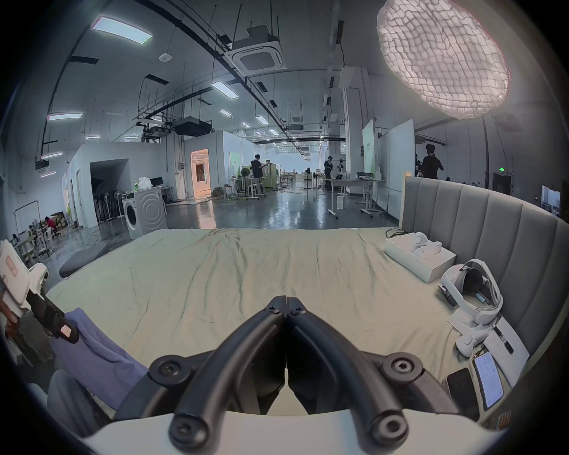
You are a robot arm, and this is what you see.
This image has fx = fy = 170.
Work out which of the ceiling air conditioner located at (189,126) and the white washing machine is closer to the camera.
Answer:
white washing machine
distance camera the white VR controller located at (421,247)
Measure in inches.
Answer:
20.5
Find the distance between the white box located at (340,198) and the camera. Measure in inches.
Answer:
146.5
